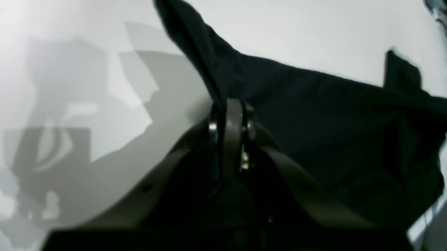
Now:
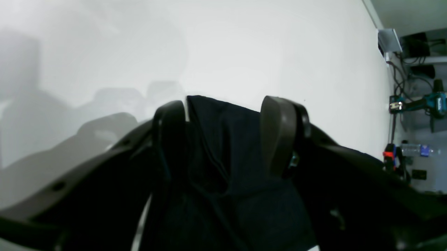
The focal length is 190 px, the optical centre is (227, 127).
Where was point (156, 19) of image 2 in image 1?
[107, 103]
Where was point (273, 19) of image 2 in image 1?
[266, 29]
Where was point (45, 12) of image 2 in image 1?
out of view
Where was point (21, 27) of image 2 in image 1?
out of view
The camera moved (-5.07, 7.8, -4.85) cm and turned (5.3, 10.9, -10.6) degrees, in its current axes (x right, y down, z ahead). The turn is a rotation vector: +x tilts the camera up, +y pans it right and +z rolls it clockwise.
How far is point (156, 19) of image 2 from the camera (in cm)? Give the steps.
In image 1: (107, 103)
Lens distortion: small
Without the rotation = (107, 103) rotated by (-5.3, -10.9, 10.6) degrees = (57, 90)
Parallax in x = 57 - 156 = -99 px
Pixels from centre = 57 - 227 = -170 px
Depth = (focal length * move right - pixels from centre * move ahead) / parallax = (190 * (-5.07) - (-170) * (-4.85)) / (-99) = (-963.3 - 824.5) / (-99) = -1787.8 / (-99) = 18.1 cm
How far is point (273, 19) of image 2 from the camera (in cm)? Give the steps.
In image 1: (266, 29)
Lens distortion: small
Without the rotation = (266, 29) rotated by (-5.3, -10.9, 10.6) degrees = (243, 57)
Parallax in y = 57 - 19 = 38 px
Pixels from centre = 57 - 127 = -70 px
Depth = (focal length * move down - pixels from centre * move ahead) / parallax = (190 * 7.8 - (-70) * (-4.85)) / 38 = (1482 - 339.5) / 38 = 1142.5 / 38 = 30.1 cm
